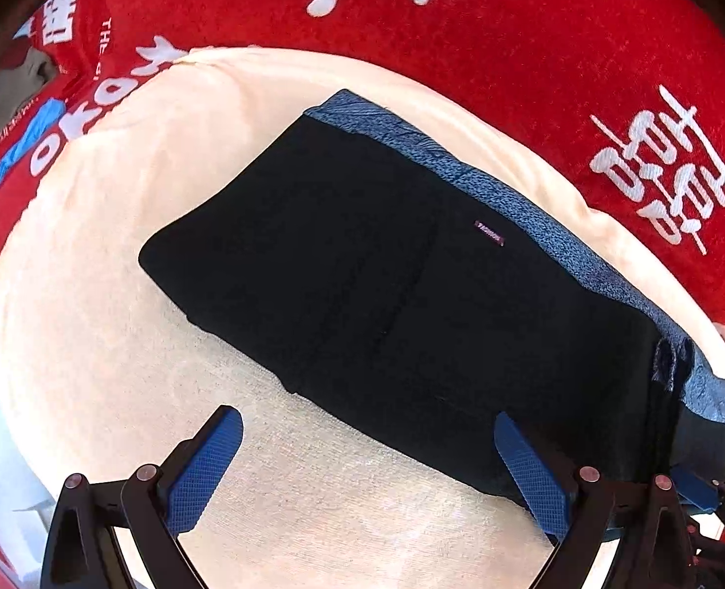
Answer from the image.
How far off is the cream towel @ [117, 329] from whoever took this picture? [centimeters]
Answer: about 14.1 centimeters
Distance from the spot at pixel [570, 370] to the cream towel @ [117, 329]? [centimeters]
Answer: about 28.3 centimeters
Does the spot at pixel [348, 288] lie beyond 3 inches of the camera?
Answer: yes
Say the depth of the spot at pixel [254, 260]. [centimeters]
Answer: about 13.7 centimeters
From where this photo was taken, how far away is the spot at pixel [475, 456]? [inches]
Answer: about 5.2 inches
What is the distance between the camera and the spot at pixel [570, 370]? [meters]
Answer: about 0.155 meters
